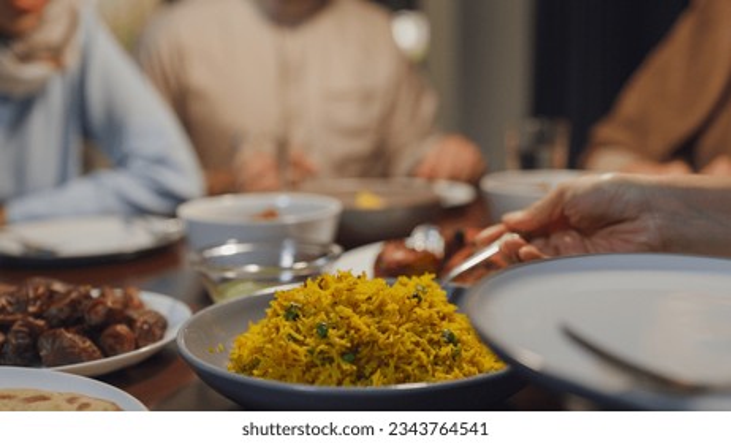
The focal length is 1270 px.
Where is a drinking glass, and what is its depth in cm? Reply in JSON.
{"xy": [537, 143], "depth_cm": 170.2}
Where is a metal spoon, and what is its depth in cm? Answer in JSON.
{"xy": [478, 258], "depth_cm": 108.1}
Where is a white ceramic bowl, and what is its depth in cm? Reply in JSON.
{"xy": [314, 396], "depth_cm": 84.3}
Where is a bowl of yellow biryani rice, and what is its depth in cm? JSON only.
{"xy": [345, 348], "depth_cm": 88.8}
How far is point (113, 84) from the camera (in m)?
1.82
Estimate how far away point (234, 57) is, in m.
2.10
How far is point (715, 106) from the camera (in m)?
2.13
